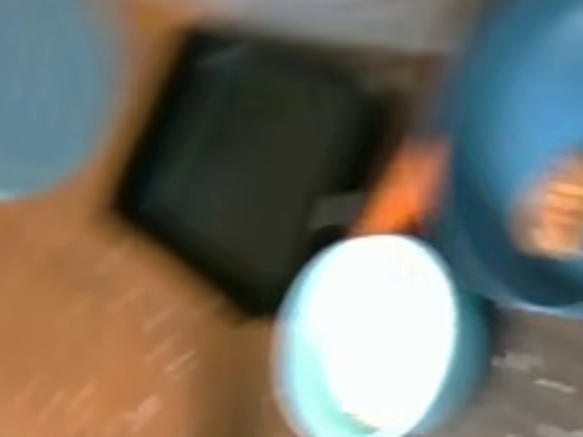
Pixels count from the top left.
- Quick one: depth of the spot at pixel [185, 351]? Answer in centimetres. Use a full sentence.
- The spot at pixel [185, 351] appears at a camera distance of 66.3 centimeters.
- Quick one: depth of the spot at pixel [24, 254]? Answer in centimetres. Use a full sentence.
- The spot at pixel [24, 254] appears at a camera distance of 92.1 centimeters.
- Quick one: depth of the spot at pixel [397, 361]? Answer in centimetres. Use a full sentence.
- The spot at pixel [397, 361] appears at a camera distance of 47.7 centimeters.
- Quick one: depth of the spot at pixel [497, 384]? Answer in centimetres. Use a full sentence.
- The spot at pixel [497, 384] appears at a camera distance of 43.8 centimeters.
- Quick one: depth of the spot at pixel [395, 8]? Answer in centimetres. Use a full sentence.
- The spot at pixel [395, 8] appears at a camera distance of 50.2 centimeters.
- Quick one: depth of the spot at pixel [315, 83]? Answer in centimetres. Use a full sentence.
- The spot at pixel [315, 83] appears at a camera distance of 63.9 centimeters.
- distance from camera to the spot at pixel [101, 420]? Answer in centimetres. Use a full sentence.
- The depth of the spot at pixel [101, 420] is 72.3 centimeters.
- Find the real distance, not the image one, between the spot at pixel [497, 384] and the spot at pixel [397, 361]. Answer in centimetres. Use a full sentence.
- A string stretched from the spot at pixel [497, 384] to the spot at pixel [397, 361] would measure 6.4 centimeters.
